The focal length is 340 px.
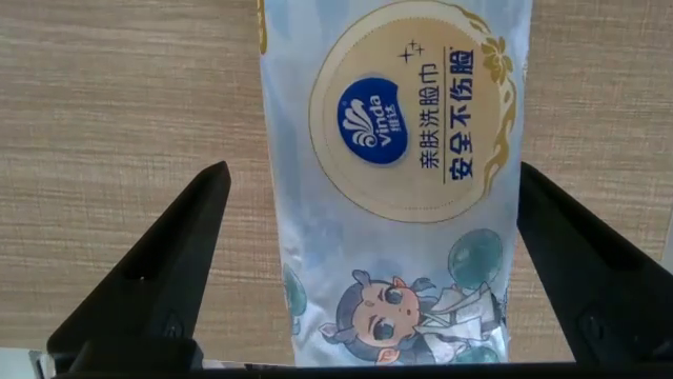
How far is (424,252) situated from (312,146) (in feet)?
0.143

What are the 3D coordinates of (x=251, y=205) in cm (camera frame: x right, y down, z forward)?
(-5.1, 1.0, 21.0)

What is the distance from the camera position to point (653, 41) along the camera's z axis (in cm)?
17.9

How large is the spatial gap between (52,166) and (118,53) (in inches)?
3.29

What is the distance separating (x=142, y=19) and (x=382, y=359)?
0.699ft

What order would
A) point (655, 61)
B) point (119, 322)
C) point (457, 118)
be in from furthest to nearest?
1. point (655, 61)
2. point (457, 118)
3. point (119, 322)

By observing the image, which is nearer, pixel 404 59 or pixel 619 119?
pixel 404 59

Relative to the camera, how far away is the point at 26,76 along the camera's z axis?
202mm

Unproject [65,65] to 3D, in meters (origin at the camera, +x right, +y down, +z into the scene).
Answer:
(-0.159, -0.072, 0.200)

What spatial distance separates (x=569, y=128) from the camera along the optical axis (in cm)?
19.0

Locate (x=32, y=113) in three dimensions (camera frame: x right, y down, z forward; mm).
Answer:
(-184, -46, 206)

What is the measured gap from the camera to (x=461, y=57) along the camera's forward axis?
0.088 m

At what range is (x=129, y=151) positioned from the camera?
20.8 cm

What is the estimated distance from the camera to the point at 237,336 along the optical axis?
227 mm

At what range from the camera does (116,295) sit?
0.232 feet

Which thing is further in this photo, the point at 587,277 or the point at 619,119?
the point at 619,119

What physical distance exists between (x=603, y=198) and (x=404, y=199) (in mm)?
169

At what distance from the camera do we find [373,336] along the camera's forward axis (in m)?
0.105

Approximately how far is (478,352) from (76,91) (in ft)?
0.807

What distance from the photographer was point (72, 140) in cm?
20.8

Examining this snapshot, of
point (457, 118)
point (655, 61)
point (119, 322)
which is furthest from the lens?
point (655, 61)

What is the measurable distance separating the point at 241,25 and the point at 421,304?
173 mm

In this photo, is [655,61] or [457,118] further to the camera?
[655,61]
